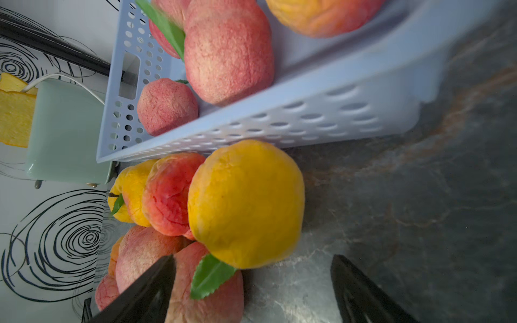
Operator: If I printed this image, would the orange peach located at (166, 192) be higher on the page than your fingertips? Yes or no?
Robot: Yes
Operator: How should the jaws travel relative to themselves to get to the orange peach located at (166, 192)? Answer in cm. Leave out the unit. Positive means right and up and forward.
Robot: (-6.2, 1.2, 4.1)
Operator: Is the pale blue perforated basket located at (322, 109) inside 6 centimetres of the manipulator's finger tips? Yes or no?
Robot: No
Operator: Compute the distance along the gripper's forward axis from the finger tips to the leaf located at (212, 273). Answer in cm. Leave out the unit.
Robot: 0.7
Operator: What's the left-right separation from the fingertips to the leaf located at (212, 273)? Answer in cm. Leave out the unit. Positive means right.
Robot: -2.5
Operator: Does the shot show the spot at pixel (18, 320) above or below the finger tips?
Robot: Below
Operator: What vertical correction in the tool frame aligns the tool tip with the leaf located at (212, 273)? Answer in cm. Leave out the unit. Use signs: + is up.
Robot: -1.8
